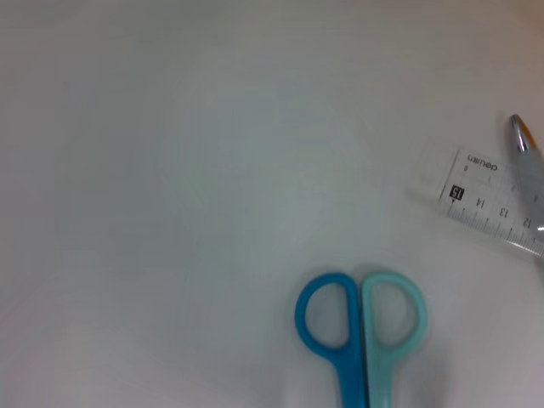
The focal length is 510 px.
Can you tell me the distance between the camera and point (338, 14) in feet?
0.767

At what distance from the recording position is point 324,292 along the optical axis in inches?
8.58

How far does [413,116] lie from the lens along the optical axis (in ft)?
0.741

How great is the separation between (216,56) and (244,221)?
0.077m

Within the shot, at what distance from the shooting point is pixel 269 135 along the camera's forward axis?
228mm

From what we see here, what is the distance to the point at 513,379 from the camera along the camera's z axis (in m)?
0.210

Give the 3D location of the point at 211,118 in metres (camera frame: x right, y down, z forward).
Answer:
(-0.030, -0.039, 0.231)

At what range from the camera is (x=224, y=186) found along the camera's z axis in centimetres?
22.7

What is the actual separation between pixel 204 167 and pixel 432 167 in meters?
0.099

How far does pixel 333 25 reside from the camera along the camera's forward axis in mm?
233

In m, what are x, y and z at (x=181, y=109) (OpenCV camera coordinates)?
(-0.043, -0.043, 0.232)

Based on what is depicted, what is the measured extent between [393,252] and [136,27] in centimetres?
15.4

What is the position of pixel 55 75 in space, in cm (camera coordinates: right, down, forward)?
(-10.2, -6.0, 23.9)

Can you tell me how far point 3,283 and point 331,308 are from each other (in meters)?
0.143

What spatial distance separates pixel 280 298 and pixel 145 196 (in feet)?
0.243

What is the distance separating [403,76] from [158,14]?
0.115 meters

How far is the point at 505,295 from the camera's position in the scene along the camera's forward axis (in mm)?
214

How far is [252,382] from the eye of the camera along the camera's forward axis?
215mm
